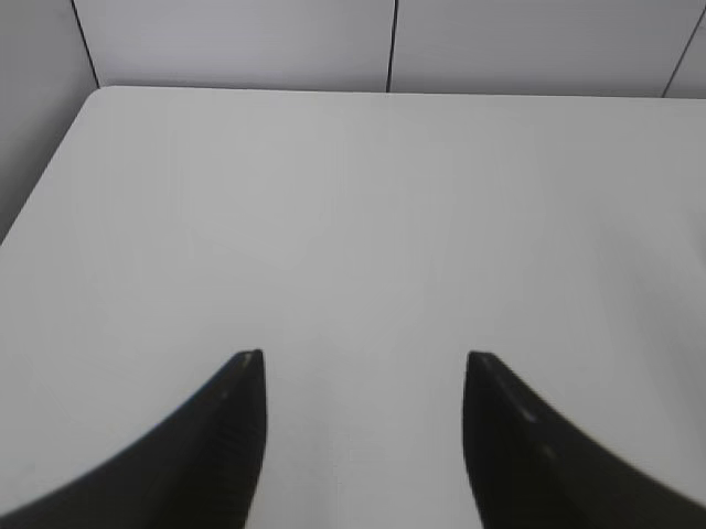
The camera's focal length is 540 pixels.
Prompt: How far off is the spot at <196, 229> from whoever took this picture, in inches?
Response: 20.3

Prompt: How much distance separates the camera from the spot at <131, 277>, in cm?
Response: 46.7

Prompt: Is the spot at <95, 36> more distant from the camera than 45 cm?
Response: Yes.

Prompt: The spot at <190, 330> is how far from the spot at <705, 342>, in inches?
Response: 16.4

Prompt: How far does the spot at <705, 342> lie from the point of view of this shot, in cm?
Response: 44.7

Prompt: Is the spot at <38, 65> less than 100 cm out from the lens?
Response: Yes.

